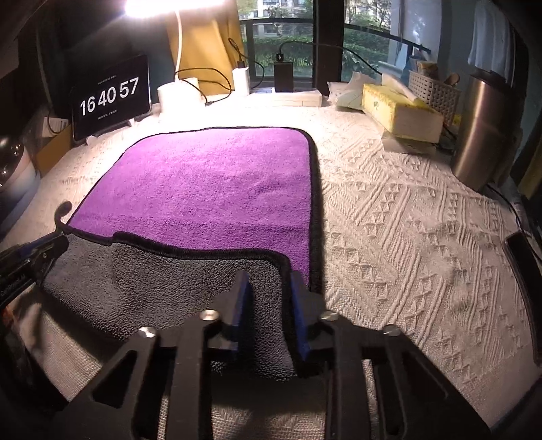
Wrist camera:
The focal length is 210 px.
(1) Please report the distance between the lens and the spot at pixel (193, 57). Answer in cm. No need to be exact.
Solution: Maybe 34 cm.
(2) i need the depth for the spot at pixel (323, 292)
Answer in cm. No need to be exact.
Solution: 13 cm, roughly.
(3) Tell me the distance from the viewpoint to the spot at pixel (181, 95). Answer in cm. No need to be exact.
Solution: About 36 cm.
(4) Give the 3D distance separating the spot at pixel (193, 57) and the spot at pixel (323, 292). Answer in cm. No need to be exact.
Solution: It's about 50 cm.
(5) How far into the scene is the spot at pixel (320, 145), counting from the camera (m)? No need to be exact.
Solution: Approximately 0.26 m.
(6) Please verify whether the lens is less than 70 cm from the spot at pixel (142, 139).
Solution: Yep.
